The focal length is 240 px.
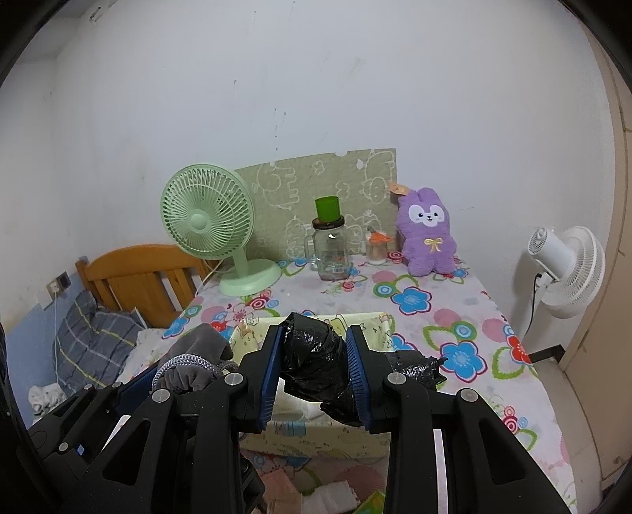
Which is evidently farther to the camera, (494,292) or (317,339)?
(494,292)

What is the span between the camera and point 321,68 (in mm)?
451

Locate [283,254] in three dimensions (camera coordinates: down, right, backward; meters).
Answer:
(-0.048, -0.090, -0.717)

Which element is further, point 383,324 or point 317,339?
point 383,324

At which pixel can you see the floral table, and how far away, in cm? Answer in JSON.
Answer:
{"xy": [454, 316], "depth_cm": 38.7}

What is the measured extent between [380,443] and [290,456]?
0.12m

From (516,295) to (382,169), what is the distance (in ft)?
2.24

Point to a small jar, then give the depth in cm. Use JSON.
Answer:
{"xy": [375, 247], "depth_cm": 58.2}

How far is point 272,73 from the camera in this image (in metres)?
0.47

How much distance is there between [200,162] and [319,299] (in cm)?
51.5

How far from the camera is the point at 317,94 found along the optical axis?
491mm

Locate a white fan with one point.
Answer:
(565, 269)

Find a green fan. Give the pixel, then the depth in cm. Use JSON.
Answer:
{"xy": [213, 233], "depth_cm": 45.8}

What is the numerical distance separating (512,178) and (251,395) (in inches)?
31.76

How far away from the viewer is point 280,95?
0.50 metres

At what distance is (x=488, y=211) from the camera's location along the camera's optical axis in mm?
564

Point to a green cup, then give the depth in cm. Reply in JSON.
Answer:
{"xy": [328, 210], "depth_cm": 50.5}

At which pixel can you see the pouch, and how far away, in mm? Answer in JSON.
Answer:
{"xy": [198, 356], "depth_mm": 115}

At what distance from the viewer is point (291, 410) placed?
26.1 centimetres

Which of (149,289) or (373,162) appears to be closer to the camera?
(373,162)

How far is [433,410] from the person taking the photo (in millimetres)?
64

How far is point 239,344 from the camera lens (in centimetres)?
29.6

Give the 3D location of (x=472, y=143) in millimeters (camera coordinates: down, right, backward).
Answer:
(-343, 425, -486)
